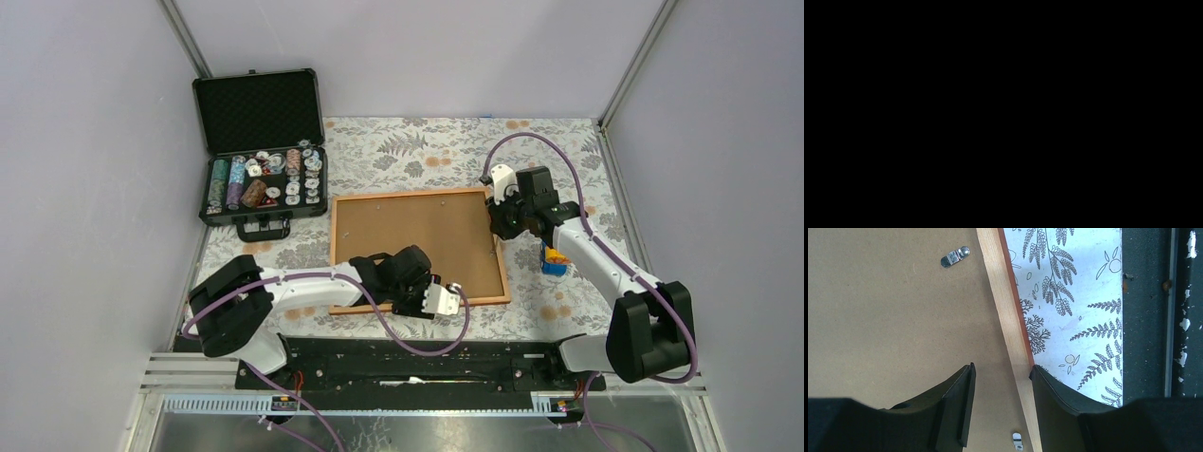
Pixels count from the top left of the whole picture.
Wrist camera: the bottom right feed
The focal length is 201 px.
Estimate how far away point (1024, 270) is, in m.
0.148
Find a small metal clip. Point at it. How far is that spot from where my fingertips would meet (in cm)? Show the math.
Where the fingertips would meet: at (1003, 367), depth: about 14.9 cm
Small metal clip: at (954, 256), depth: about 14.5 cm
Ahead = object depth - fingertip depth = 14.5 - 14.9 = -0.4 cm
Right of the fingertips: about -3.6 cm
Down from the fingertips: about -8.0 cm
Straight-line distance = sqrt(ahead^2 + right^2 + down^2) = sqrt((-0.4)^2 + (-3.6)^2 + (-8.0)^2) = 8.8 cm
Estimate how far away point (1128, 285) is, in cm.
14.5
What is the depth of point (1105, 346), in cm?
15.0
